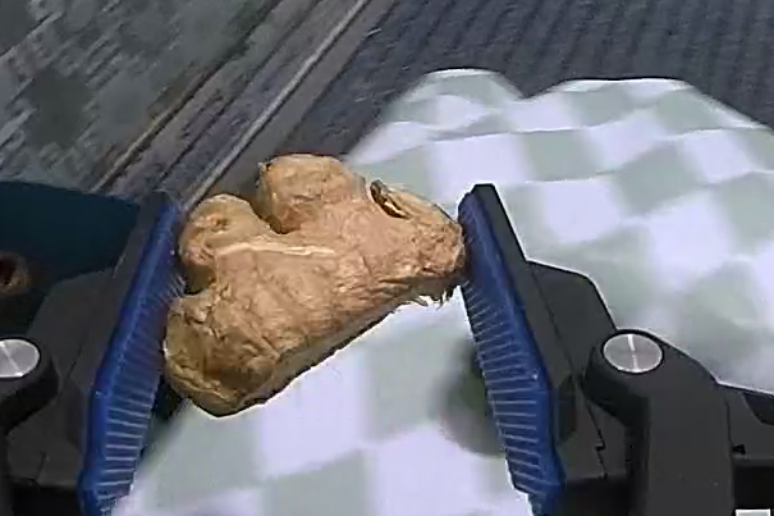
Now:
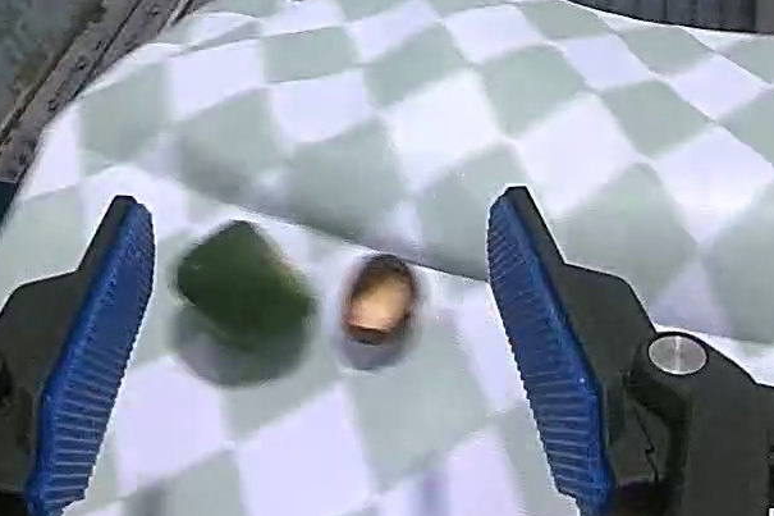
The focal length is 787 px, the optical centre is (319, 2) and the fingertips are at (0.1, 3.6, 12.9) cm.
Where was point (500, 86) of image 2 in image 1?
[736, 206]
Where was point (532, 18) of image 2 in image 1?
[746, 145]
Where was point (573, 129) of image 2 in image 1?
out of view
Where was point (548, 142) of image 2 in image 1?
[773, 265]
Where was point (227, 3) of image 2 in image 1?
[450, 84]
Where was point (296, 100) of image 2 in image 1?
[563, 199]
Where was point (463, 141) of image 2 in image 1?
[706, 256]
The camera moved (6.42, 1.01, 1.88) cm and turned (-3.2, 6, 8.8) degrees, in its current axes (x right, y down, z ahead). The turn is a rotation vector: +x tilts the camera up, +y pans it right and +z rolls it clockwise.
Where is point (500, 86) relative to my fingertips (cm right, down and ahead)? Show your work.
Same point in image 1: (736, 206)
Lens distortion: too large to triangulate
Depth: about 21.4 cm
Right of the camera = (x - centre x) * depth / focal length = (500 - 319) * 21.4 / 787 = 4.9 cm
Down from the camera = (y - centre y) * depth / focal length = (86 - 2) * 21.4 / 787 = 2.3 cm
From the fingertips = (right, down, depth) - fingertips = (4.9, 2.3, 21.4) - (0.1, 3.6, 12.9) = (4.8, -1.3, 8.5) cm
Between the fingers? no
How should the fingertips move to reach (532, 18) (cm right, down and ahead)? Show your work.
Same point in image 1: (746, 145)
Lens distortion: too large to triangulate
Depth: about 25.3 cm
Right of the camera: about 7.0 cm
Down from the camera: about 0.5 cm
From the fingertips = (right, down, depth) - fingertips = (7.0, 0.5, 25.3) - (0.1, 3.6, 12.9) = (6.9, -3.1, 12.4) cm
Between the fingers? no
